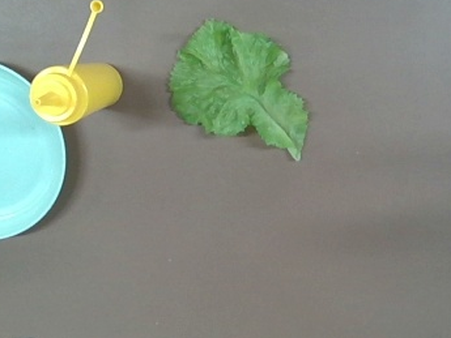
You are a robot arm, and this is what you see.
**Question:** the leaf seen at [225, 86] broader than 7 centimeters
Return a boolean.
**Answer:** true

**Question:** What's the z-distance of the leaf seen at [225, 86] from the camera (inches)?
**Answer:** The leaf seen at [225, 86] sits about 20.9 inches away.

